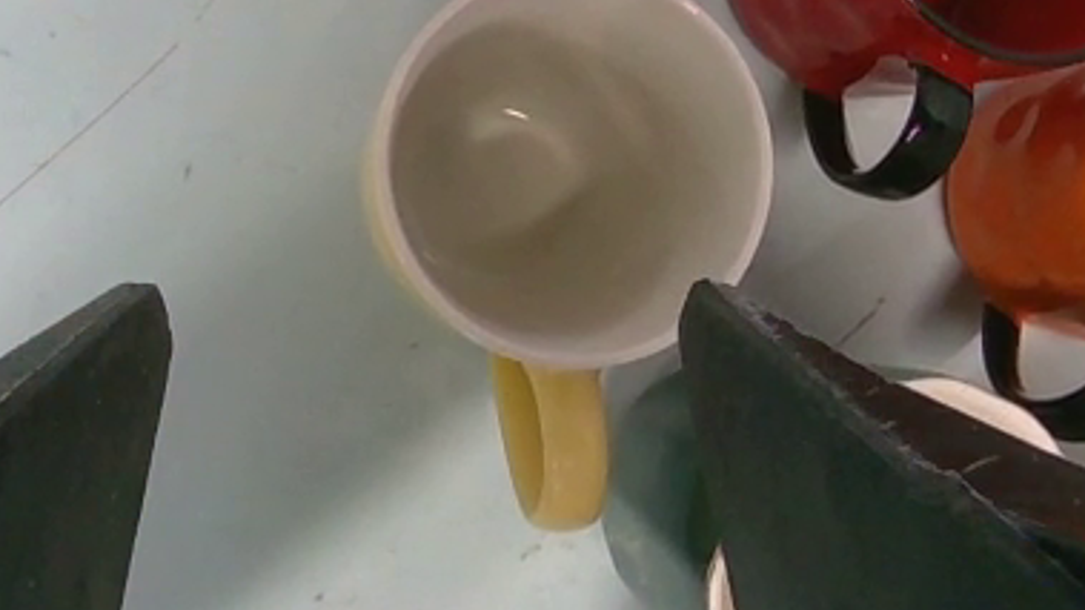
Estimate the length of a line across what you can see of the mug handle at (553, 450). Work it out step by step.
True span ≈ 3.4 cm
Opposite edges: (546, 366), (560, 529)
Apparent span = sqrt((560 - 546)^2 + (529 - 366)^2) = 164 px
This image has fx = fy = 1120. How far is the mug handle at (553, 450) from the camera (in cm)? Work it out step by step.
Depth = focal length * true span / apparent span = 1120 * 3.4 / 164 = 23.2 cm
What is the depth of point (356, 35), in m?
0.317
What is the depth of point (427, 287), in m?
0.214
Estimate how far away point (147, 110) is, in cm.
30.8
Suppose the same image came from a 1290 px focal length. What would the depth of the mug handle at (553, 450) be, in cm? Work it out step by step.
Depth = focal length * true span / apparent span = 1290 * 3.4 / 164 = 26.7 cm
